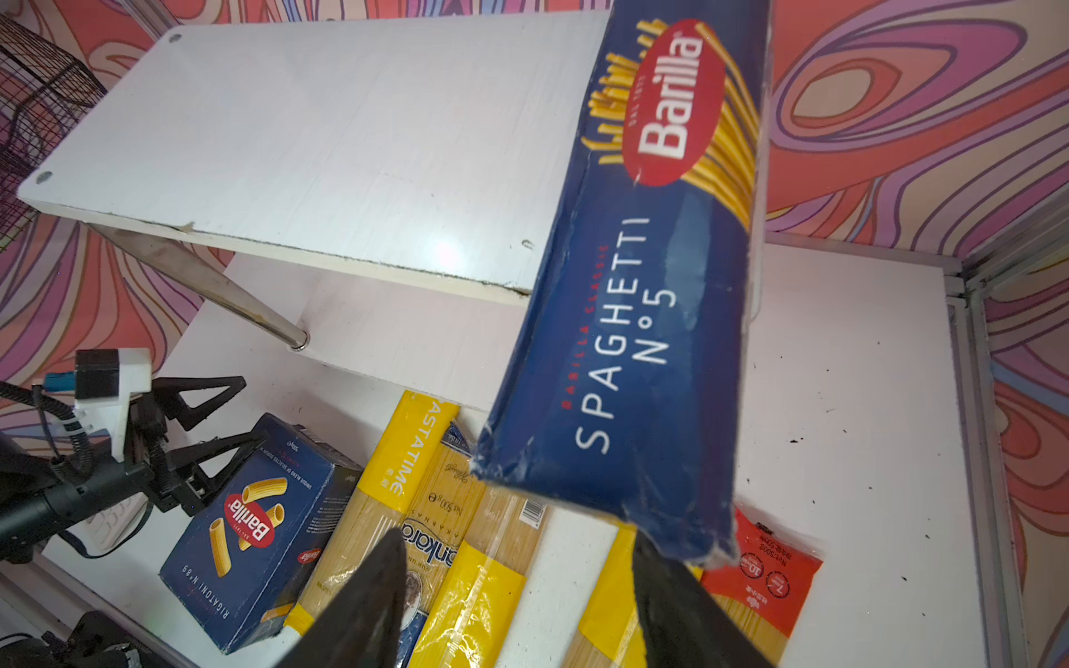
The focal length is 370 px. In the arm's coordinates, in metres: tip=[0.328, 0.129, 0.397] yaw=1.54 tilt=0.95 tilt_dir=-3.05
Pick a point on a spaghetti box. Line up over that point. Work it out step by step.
Spaghetti box: pixel (636, 323)
Where the gripper would land: (568, 539)
Offset right in the picture: about 0.037 m
Offset up in the picture: about 0.050 m
Picture right, in the arm's axes = (cos(yaw), sin(yaw)) = (cos(1.54), sin(1.54)) = (0.031, 1.000)
Picture up, in the arm's axes = (-sin(yaw), cos(yaw)) = (-1.000, 0.031)
Move = offset right * picture right + offset up * picture up = 0.037 * (0.031, 1.000) + 0.050 * (-1.000, 0.031) = (-0.049, 0.039) m
New position = tip + move = (0.328, 0.129) + (-0.049, 0.039) = (0.279, 0.168) m
Distance to move = sqrt((-0.049)^2 + 0.039^2) = 0.063 m
Lined up to begin with (within 0.02 m)? 0.063 >= 0.02, so no
